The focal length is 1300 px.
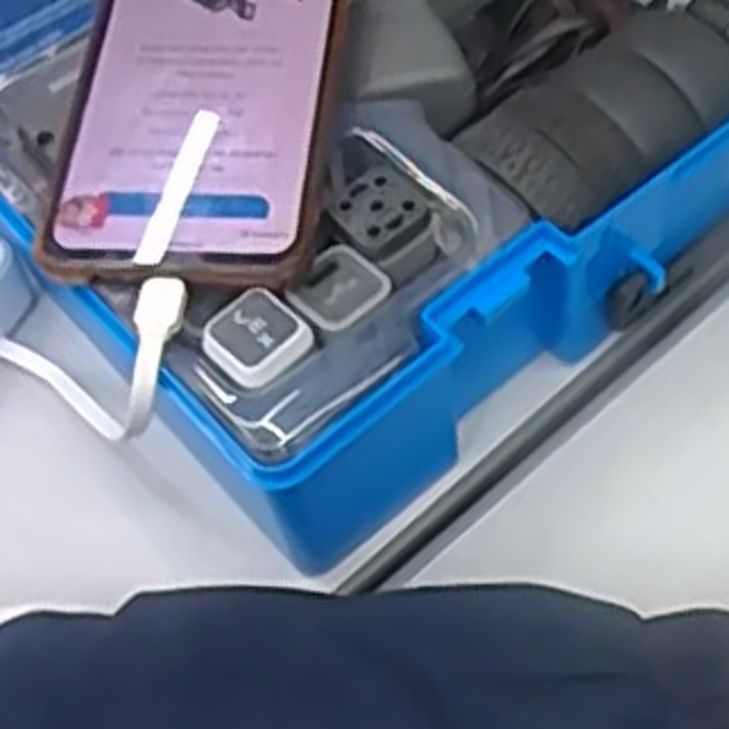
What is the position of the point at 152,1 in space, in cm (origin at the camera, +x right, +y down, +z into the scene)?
(-6.4, -11.0, 39.5)

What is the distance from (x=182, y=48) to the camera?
0.385 meters

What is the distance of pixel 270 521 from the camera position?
369mm

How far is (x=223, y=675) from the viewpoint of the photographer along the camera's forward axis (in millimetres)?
317

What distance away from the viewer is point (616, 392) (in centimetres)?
40.6

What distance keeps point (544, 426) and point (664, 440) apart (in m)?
0.037

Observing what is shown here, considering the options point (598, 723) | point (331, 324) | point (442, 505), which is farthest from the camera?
point (442, 505)

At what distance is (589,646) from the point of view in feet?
1.002

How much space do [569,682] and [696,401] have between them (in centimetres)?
13.3

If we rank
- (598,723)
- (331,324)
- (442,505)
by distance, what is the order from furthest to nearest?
(442,505), (331,324), (598,723)

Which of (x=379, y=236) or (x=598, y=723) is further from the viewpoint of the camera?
(x=379, y=236)

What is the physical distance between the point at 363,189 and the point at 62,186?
83 millimetres

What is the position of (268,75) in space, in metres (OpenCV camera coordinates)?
(-0.028, -0.084, 0.377)

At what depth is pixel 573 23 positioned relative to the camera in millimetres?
414

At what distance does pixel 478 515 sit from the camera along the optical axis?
390 mm

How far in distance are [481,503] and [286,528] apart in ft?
0.199

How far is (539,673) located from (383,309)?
4.26 inches

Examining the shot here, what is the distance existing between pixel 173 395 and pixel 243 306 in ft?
0.097

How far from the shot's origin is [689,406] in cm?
40.0

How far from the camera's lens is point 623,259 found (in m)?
0.380

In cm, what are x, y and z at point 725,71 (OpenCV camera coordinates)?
(11.0, -9.0, 38.7)

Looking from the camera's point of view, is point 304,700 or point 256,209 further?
point 256,209

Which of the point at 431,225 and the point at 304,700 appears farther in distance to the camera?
the point at 431,225
